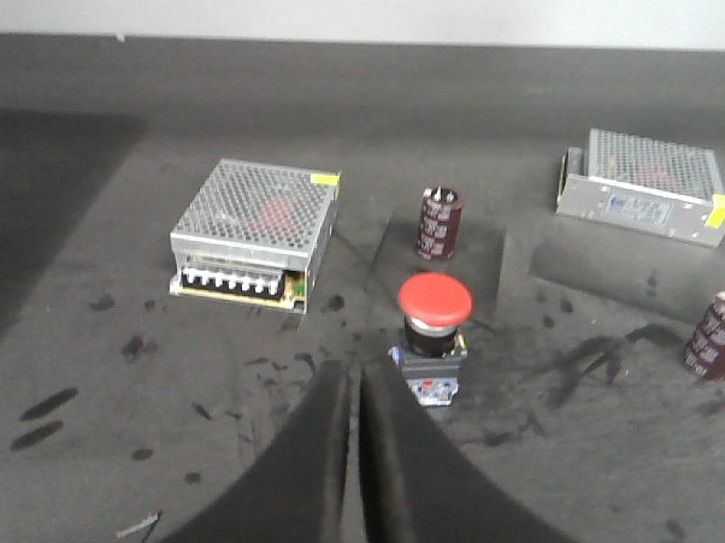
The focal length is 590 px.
[request] Between the surface at (x=174, y=400) and the surface at (x=475, y=101), how much farther out is the latter?
[reply] It's 13.5 inches deeper.
[request] Would you say the surface at (x=407, y=160) is behind the surface at (x=483, y=106), depth-wise, from the camera's view?
[reply] No
[request] Is the surface at (x=10, y=344) nearer than 6 inches to the camera or not?
[reply] No
[request] Say how far the surface at (x=54, y=289) is from the surface at (x=326, y=304).
[reply] My estimate is 7.3 inches.
[request] What's the depth to the surface at (x=54, y=289)?
[reply] The camera is 16.1 inches from the surface at (x=54, y=289).
[request] How far is the surface at (x=326, y=304) from where the picture was taken?
[reply] I'd estimate 16.4 inches.
[request] Estimate the distance that separates the surface at (x=407, y=160) and the surface at (x=10, y=344).
[reply] I'd say 14.4 inches.
